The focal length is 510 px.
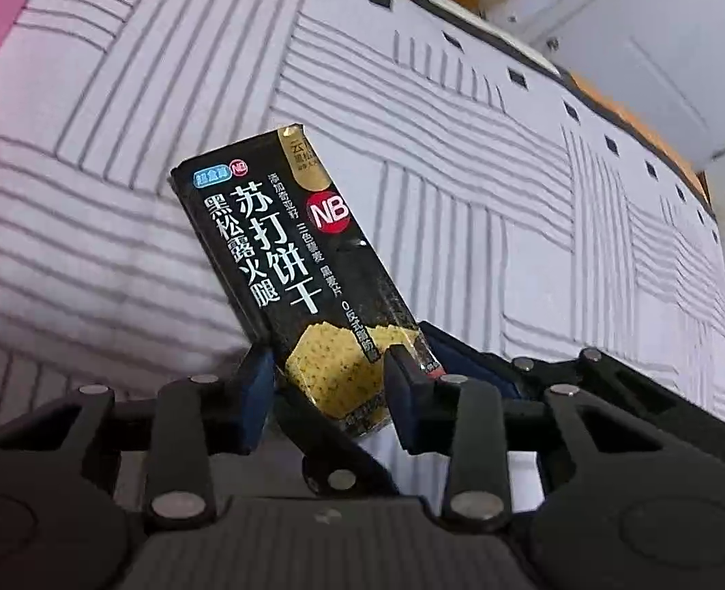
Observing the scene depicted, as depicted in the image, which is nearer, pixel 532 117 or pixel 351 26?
pixel 351 26

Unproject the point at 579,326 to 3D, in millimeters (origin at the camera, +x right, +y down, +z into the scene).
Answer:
(127, 21, 280)

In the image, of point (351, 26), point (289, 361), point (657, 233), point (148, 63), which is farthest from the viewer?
point (657, 233)

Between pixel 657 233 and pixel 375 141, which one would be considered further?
pixel 657 233

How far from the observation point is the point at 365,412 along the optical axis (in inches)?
6.45

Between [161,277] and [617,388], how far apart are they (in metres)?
0.166

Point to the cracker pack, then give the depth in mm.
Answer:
(292, 268), 175 mm

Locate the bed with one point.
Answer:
(455,200)

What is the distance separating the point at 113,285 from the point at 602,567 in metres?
0.164

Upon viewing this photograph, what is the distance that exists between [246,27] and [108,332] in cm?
15.6

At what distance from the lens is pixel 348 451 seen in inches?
5.15

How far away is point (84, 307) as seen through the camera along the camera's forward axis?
6.11 inches

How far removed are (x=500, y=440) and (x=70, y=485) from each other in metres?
0.067

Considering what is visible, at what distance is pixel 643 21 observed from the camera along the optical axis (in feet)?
3.265

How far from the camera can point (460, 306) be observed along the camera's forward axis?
0.775ft

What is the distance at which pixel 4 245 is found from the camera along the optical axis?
143mm

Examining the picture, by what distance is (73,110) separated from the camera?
16.5 centimetres

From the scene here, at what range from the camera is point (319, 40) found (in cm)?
23.8

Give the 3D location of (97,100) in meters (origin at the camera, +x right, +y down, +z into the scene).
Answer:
(-0.104, -0.075, 0.171)
